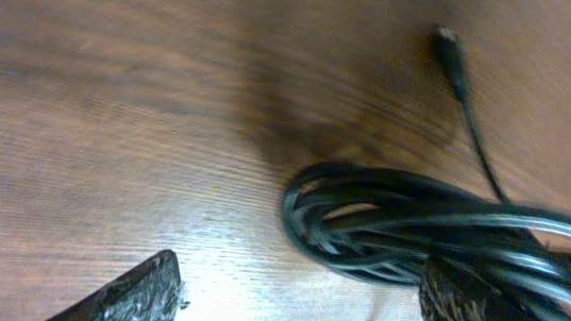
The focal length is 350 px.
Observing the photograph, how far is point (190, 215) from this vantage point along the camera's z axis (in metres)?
0.143

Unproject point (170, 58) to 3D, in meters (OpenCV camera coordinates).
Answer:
(-0.038, -0.034, 0.116)

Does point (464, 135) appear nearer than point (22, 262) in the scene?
No

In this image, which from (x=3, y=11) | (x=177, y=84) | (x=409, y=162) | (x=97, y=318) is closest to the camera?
(x=97, y=318)

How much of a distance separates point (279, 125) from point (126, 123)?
0.057 m

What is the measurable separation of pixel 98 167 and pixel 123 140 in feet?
0.040

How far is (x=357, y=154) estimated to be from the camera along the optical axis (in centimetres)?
17.1

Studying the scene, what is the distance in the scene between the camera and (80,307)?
66 millimetres

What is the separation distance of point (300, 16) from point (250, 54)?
0.025 meters

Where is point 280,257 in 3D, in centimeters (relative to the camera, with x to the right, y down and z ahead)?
(-0.2, 4.9, 17.5)

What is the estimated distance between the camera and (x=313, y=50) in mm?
138

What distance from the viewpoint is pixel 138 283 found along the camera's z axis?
75mm

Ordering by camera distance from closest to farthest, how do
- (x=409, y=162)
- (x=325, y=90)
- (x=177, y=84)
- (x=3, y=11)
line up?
(x=3, y=11), (x=177, y=84), (x=325, y=90), (x=409, y=162)

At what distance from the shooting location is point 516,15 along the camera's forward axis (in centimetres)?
18.4

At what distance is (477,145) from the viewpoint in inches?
8.39

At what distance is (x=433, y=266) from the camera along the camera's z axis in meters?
0.089

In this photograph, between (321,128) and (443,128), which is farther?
(443,128)

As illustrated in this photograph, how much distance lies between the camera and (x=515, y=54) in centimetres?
19.7

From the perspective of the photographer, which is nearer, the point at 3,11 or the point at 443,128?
the point at 3,11

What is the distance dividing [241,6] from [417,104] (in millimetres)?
105

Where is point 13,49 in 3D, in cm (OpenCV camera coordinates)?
(-7.5, -3.1, 9.8)

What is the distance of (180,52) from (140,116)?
0.025 m

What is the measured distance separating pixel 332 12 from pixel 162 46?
0.066m
